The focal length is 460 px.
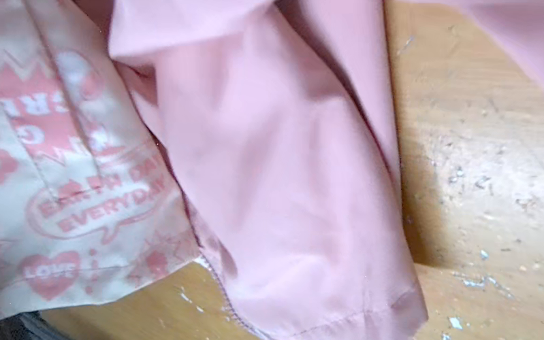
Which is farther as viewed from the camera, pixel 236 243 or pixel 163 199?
pixel 163 199

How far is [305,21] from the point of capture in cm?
16.6

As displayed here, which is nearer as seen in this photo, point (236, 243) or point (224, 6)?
point (224, 6)

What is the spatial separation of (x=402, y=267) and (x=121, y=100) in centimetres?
14.8

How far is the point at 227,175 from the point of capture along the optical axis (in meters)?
0.21

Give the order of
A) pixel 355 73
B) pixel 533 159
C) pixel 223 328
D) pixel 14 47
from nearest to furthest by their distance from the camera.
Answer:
pixel 533 159 < pixel 355 73 < pixel 14 47 < pixel 223 328

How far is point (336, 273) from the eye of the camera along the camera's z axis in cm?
20.9

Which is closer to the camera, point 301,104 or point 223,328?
point 301,104

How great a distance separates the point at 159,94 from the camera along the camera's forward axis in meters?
0.23

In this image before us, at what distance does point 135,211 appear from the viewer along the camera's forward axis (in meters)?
0.26

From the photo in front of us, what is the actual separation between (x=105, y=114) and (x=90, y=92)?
0.01m

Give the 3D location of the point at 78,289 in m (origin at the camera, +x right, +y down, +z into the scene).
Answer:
(-0.091, 0.053, 0.268)

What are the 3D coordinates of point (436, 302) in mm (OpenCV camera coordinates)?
(75, 57, 203)

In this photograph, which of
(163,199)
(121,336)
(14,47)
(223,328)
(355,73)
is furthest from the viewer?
(121,336)

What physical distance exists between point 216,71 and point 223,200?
56mm

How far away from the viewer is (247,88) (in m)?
0.18

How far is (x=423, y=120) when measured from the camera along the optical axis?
162 millimetres

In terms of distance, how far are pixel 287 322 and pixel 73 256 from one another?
108mm

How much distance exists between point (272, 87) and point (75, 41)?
10.0cm

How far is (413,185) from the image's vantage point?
180mm

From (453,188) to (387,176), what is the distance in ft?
0.09

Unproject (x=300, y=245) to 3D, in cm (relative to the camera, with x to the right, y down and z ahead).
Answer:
(1.5, 3.0, 20.8)

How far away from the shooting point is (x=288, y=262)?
0.716 ft
